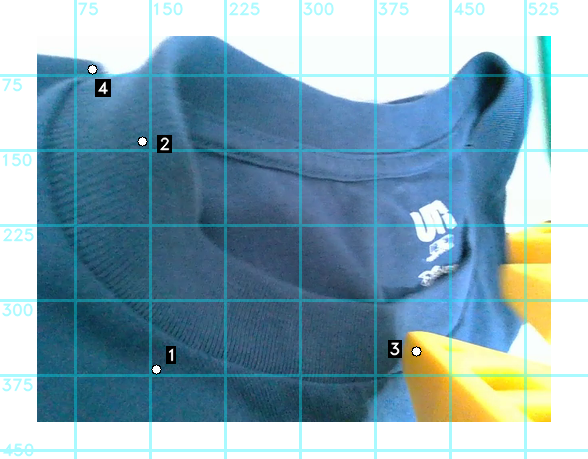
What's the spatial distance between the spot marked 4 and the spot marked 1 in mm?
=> Roughly 78 millimetres
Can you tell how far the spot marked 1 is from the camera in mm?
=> Roughly 76 millimetres
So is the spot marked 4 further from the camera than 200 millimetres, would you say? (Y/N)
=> N
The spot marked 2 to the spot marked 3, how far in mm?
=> Roughly 89 millimetres
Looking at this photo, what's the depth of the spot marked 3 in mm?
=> Roughly 85 millimetres
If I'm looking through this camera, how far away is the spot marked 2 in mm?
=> Roughly 76 millimetres
